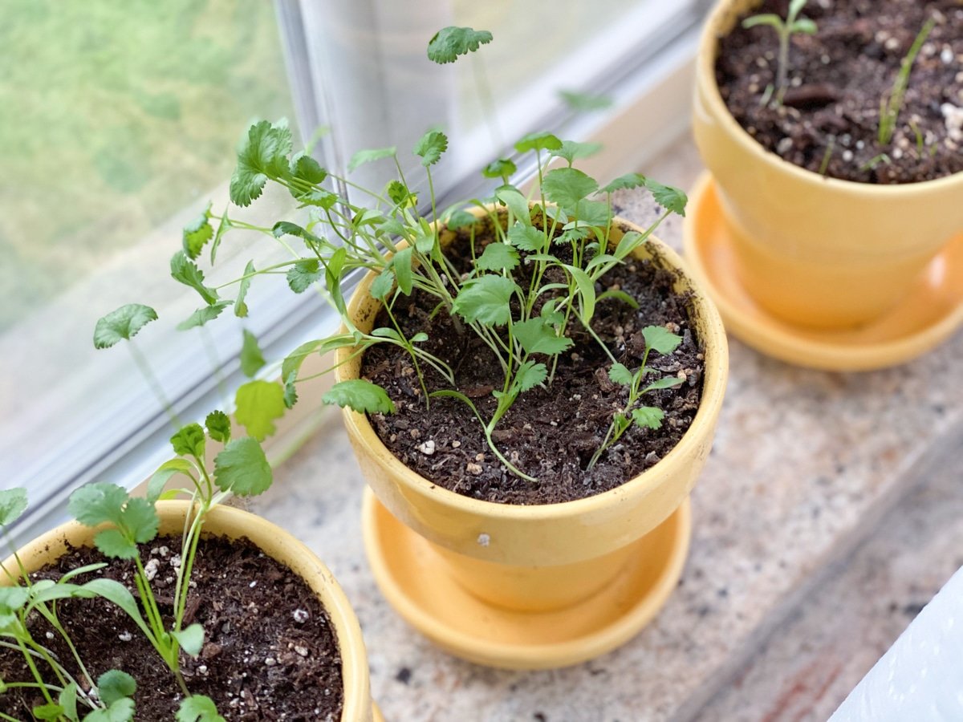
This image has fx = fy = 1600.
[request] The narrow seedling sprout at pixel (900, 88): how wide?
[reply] 0.4 centimetres
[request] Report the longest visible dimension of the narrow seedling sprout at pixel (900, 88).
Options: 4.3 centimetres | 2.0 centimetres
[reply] 4.3 centimetres
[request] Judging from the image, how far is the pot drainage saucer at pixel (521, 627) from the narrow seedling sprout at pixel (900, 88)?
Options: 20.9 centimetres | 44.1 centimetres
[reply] 20.9 centimetres
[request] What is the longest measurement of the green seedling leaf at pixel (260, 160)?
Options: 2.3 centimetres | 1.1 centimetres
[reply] 2.3 centimetres
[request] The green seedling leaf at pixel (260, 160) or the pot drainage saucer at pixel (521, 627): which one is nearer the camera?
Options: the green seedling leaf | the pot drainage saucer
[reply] the green seedling leaf
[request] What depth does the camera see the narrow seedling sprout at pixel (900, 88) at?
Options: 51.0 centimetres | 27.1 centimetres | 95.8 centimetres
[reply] 51.0 centimetres
